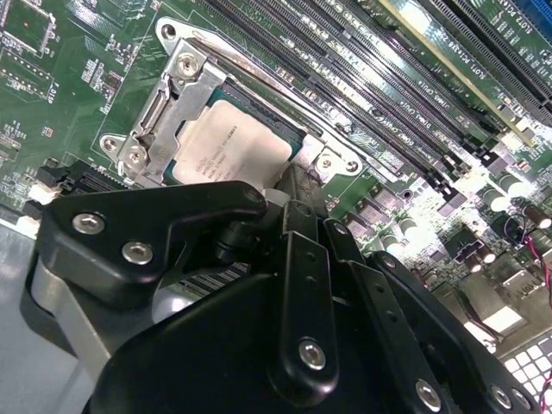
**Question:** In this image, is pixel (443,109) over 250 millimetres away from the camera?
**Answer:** no

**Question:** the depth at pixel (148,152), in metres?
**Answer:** 0.150 metres or so.

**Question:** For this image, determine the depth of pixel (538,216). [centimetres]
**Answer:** Roughly 16.2 centimetres.

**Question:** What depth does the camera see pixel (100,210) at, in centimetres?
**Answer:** 7.5 centimetres or so.

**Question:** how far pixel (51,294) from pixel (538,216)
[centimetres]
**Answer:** ~19.7 centimetres

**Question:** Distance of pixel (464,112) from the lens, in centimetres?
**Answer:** Estimated at 14.2 centimetres.

